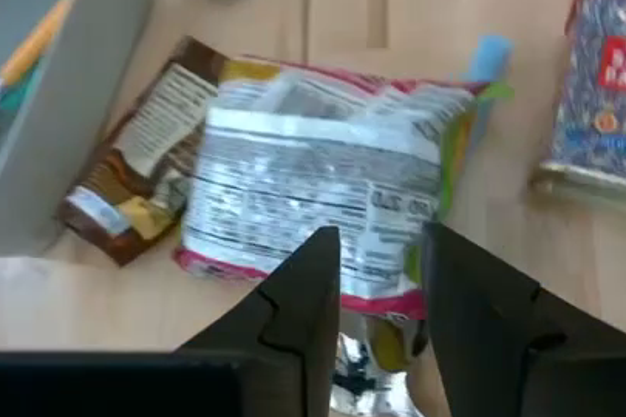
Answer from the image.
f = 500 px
If the food packet at [121, 209] were pushed to the left in the image, would it end up nearer the photo's centre?
a. no
b. yes
a.
After giving the photo a quarter turn to the left, is the gripper below or above the food packet at [121, 209]?
a. above
b. below
a.
